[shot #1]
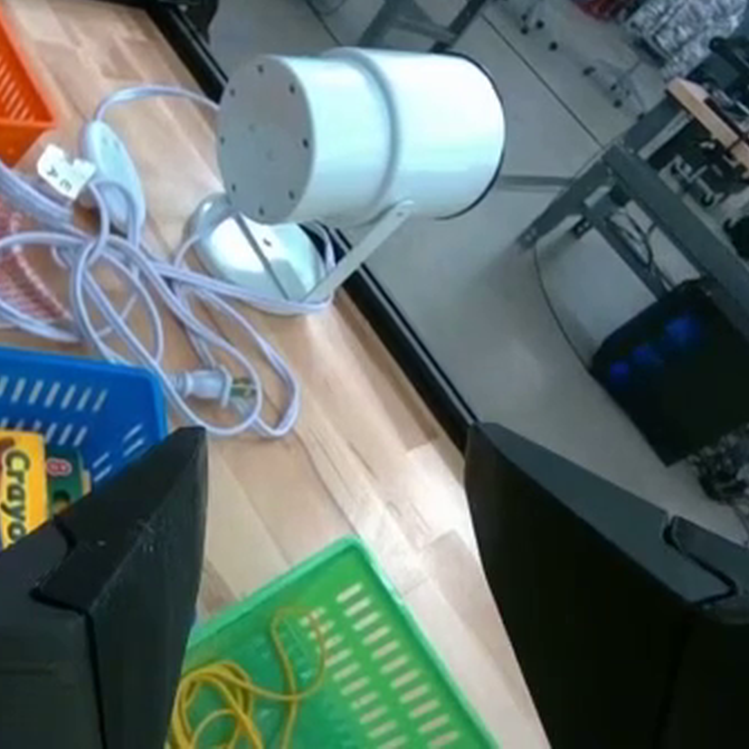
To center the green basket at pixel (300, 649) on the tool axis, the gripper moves 0.5 centimeters to the left and 19.3 centimeters down.
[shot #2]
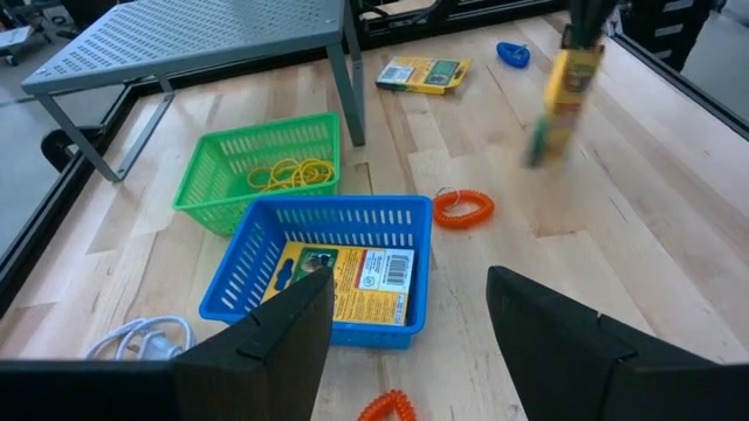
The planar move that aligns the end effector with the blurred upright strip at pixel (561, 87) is 14.0 centimeters to the right and 4.8 centimeters up.
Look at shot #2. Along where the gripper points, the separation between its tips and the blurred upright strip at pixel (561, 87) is 23.2 centimeters.
